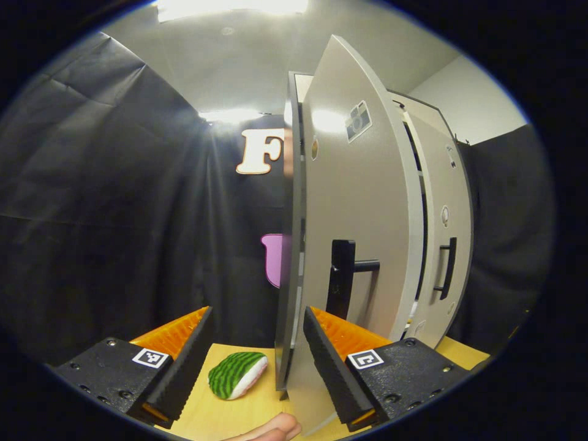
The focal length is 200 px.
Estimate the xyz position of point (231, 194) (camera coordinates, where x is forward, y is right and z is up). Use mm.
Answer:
(872, -291, 140)

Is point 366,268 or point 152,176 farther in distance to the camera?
point 152,176

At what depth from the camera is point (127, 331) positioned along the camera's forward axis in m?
0.329

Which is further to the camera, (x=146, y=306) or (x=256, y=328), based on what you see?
(x=256, y=328)

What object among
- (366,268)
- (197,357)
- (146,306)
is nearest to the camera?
(197,357)

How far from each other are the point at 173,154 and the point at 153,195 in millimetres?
222

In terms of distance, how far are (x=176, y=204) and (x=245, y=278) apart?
19.59 inches

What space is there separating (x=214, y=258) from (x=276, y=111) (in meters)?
0.954

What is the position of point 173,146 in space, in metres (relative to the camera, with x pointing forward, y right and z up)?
(0.600, -0.455, 0.332)

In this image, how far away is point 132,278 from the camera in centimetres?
41.2

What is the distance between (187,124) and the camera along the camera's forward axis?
2.205 ft

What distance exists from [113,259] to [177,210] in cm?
38.2

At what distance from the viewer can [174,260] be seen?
0.660 meters

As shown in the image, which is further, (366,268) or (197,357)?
(366,268)

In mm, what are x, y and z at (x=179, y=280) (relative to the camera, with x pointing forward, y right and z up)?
(675, -468, -287)

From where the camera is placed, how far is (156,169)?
52.4 cm

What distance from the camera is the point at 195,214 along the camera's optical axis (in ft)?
2.612

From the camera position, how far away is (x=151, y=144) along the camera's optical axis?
1.559 feet

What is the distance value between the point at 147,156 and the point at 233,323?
0.935 m

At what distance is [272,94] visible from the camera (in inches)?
31.61

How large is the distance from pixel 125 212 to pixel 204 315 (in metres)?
0.505

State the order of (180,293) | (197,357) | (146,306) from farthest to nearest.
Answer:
(180,293)
(146,306)
(197,357)

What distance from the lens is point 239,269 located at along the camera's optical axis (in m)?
0.863
